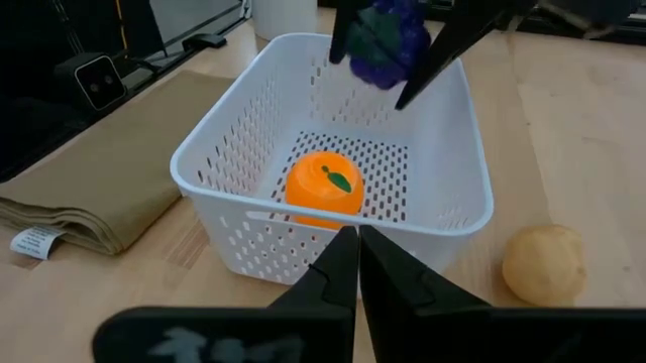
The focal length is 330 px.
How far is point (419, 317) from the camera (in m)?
0.054
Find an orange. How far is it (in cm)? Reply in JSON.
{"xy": [324, 188], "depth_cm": 19.4}
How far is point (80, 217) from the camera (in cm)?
19.7
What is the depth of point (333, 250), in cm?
8.4
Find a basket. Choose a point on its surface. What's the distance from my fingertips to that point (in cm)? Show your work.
Where the fingertips would meet: at (356, 238), depth ≈ 10.9 cm
Basket: at (297, 109), depth ≈ 30.7 cm
Ahead = object depth − fingertip depth = 30.7 − 10.9 = 19.8 cm
Right of the fingertips ≈ -3.6 cm
Down from the fingertips ≈ -8.7 cm
Straight-line distance = √(ahead² + right² + down²) = √(19.8² + (-3.6)² + (-8.7)²) = 21.9 cm
